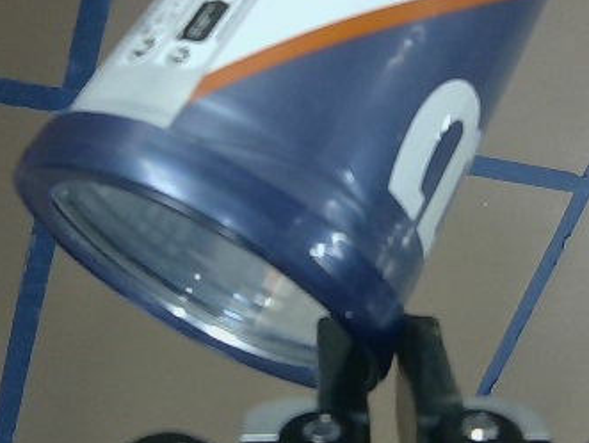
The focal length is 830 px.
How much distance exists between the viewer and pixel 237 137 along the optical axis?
0.128 meters

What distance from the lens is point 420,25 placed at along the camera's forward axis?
0.140m

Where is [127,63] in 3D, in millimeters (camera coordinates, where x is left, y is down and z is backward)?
(28, -27, -141)

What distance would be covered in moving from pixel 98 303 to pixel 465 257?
0.550 ft

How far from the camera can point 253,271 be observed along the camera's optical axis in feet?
0.596

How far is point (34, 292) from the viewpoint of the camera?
0.333 metres

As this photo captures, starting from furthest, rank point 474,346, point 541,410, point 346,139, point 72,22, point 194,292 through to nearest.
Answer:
point 541,410, point 474,346, point 72,22, point 194,292, point 346,139

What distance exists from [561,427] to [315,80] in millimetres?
410

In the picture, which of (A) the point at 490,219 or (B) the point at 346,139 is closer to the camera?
(B) the point at 346,139

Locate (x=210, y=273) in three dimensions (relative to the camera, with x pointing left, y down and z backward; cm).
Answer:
(1.8, 1.1, -18.0)

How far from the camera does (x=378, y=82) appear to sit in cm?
13.7

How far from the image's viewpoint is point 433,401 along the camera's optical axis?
0.124 metres

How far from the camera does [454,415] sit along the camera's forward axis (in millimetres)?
118

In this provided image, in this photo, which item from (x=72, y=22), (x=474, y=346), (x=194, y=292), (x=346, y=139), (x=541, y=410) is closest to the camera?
(x=346, y=139)

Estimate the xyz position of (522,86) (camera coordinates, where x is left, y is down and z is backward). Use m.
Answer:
(-0.097, -0.058, -0.350)

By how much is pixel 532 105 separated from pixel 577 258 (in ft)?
0.323

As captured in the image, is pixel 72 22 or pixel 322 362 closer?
pixel 322 362

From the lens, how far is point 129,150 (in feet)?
0.418

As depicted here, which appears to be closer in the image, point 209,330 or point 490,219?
point 209,330

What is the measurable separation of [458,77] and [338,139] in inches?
1.13

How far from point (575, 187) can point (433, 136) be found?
0.884 ft

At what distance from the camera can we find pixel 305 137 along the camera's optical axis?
0.131 metres

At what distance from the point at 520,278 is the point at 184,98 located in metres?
0.312
